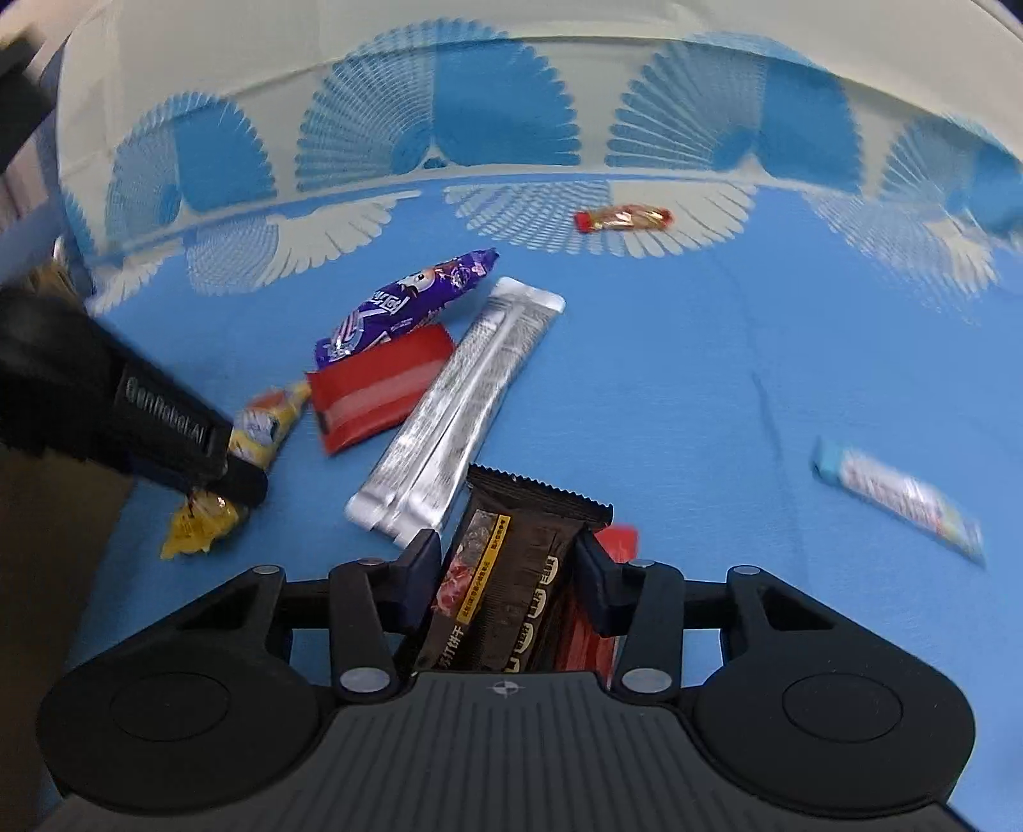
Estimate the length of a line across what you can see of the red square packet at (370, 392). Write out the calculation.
Physical span ≈ 7.0 cm
Endpoints: (316, 415), (445, 362)
Apparent span = √((445 − 316)² + (415 − 362)²) = 139 px
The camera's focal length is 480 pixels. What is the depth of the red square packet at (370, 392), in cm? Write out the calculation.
Depth = focal length × physical span ÷ apparent span = 480 × 7.0 ÷ 139 = 24.2 cm
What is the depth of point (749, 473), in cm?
18.2
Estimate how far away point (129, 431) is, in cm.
7.7
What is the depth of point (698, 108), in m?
0.335
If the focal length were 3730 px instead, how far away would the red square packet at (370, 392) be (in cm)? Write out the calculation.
Depth = focal length × physical span ÷ apparent span = 3730 × 7.0 ÷ 139 = 187.8 cm
